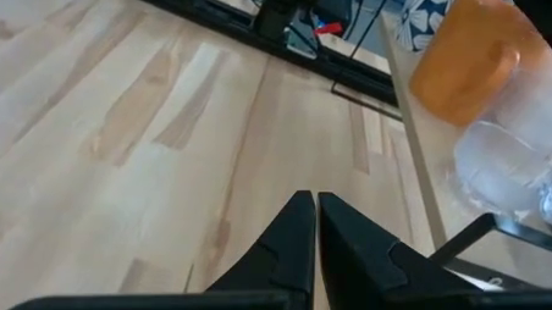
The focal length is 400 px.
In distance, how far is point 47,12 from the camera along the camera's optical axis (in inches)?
19.25

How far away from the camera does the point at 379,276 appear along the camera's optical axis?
0.064 m

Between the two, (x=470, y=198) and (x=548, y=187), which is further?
(x=470, y=198)

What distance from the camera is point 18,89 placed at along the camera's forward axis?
1.261ft

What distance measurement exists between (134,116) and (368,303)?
39.1 cm

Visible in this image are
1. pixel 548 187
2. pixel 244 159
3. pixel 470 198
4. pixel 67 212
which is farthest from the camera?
pixel 244 159

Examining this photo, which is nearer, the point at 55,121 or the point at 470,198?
the point at 470,198

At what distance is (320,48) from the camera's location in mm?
664

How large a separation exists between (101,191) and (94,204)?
1.5 centimetres

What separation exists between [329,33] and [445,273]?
764 millimetres

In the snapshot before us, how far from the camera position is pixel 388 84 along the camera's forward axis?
67.7cm

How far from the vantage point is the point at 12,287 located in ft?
0.866

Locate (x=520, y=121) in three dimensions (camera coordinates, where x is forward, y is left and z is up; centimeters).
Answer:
(34.9, -22.1, 3.0)

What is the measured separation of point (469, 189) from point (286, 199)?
0.191m

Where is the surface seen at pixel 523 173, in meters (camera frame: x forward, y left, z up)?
(0.260, -0.165, -0.013)

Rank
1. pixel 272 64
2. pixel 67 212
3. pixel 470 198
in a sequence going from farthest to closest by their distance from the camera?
pixel 272 64 > pixel 67 212 > pixel 470 198

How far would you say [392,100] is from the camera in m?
0.656

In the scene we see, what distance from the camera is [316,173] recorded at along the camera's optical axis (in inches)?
18.25

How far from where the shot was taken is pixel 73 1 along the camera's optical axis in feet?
1.728

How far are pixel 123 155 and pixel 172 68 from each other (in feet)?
0.553

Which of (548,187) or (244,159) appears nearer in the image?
(548,187)

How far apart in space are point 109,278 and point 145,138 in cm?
15.3

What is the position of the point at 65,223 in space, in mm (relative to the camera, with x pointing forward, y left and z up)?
(307, 161, -52)
